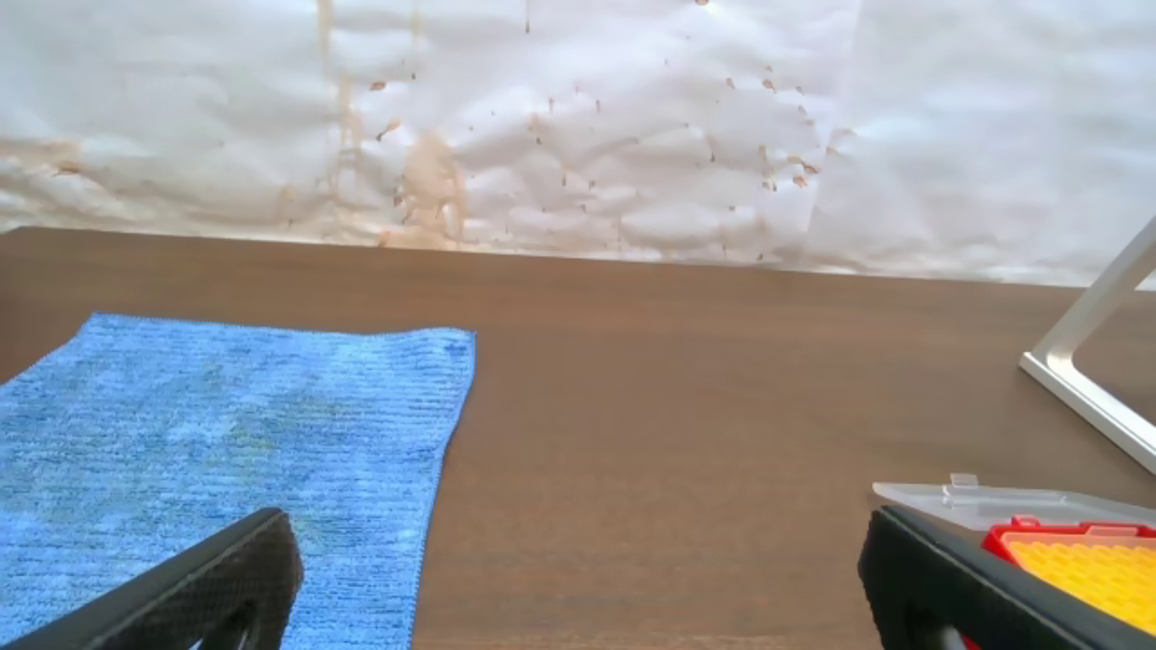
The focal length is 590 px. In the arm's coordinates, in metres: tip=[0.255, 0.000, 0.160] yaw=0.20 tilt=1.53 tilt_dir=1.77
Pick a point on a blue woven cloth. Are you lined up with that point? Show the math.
Blue woven cloth: pixel (183, 423)
Where the gripper would land if lowered straight down: below the image
Offset right in the image ~ -0.234 m
Offset up in the image ~ 0.198 m
Image right, in the arm's axes = (cos(yaw), sin(yaw)) = (cos(0.20), sin(0.20)) = (0.980, 0.199)
Image up, in the arm's axes = (-sin(yaw), cos(yaw)) = (-0.199, 0.980)
Move = offset right * image right + offset up * image up = -0.234 * (0.980, 0.199) + 0.198 * (-0.199, 0.980) = (-0.269, 0.147) m
Goal = tip + move = (0.255, 0.000) + (-0.269, 0.147) = (-0.014, 0.147) m
Distance to move = sqrt((-0.269)**2 + 0.147**2) = 0.307 m
Lined up (within 0.02 m)? 0.307 >= 0.02, so no
